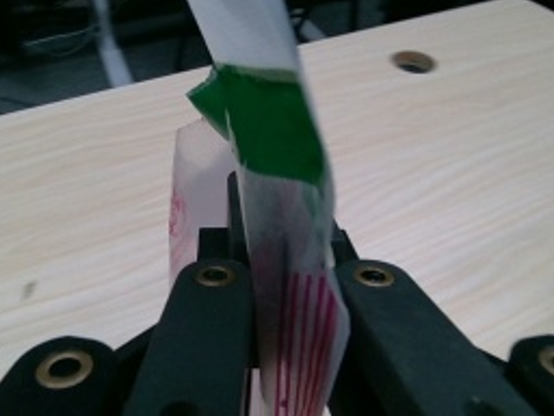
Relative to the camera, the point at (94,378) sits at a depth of 5.6 centimetres.
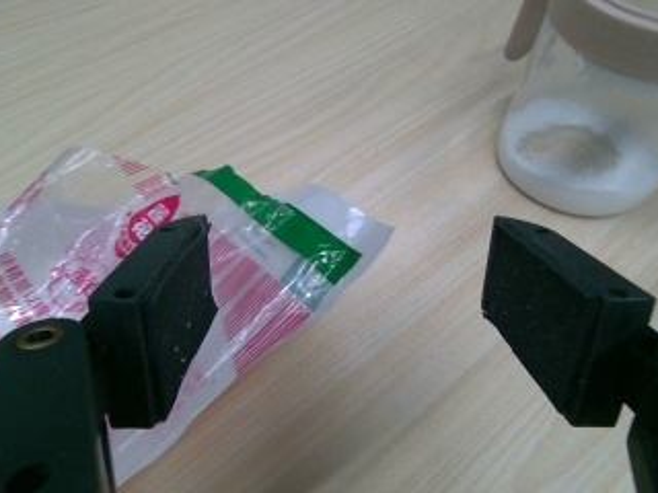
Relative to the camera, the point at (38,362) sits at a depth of 6.1 centimetres.
